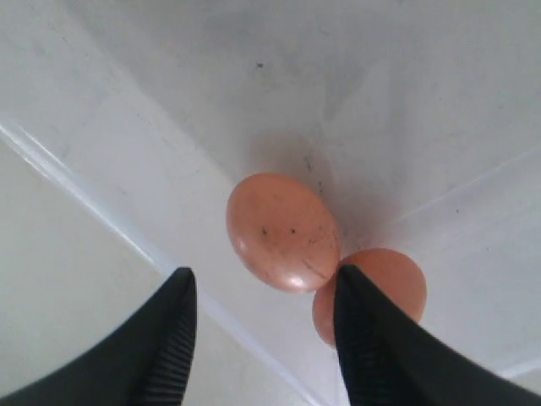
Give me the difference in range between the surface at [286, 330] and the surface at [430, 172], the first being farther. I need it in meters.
0.059 m
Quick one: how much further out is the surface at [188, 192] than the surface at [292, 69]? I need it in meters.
0.034 m
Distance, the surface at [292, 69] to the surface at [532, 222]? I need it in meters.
0.139 m
